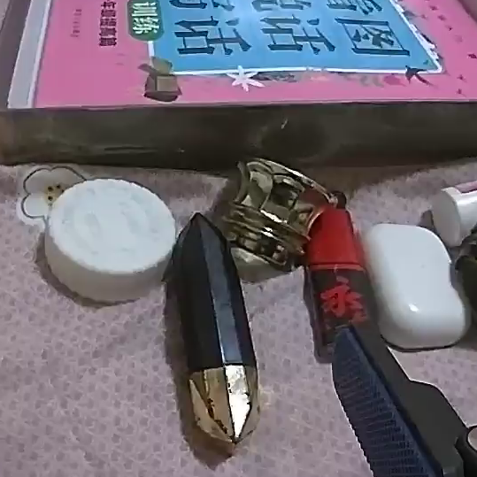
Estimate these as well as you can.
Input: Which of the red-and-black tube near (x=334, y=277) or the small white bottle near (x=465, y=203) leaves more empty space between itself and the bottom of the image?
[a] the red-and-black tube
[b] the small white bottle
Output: b
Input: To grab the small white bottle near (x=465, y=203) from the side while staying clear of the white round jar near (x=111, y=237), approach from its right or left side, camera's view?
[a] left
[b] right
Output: b
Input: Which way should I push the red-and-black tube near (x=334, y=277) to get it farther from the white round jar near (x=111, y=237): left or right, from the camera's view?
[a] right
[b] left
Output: a
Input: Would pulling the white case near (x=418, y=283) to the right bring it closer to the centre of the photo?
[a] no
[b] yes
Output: a
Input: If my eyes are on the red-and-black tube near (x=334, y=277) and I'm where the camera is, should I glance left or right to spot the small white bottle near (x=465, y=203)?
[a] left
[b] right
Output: b
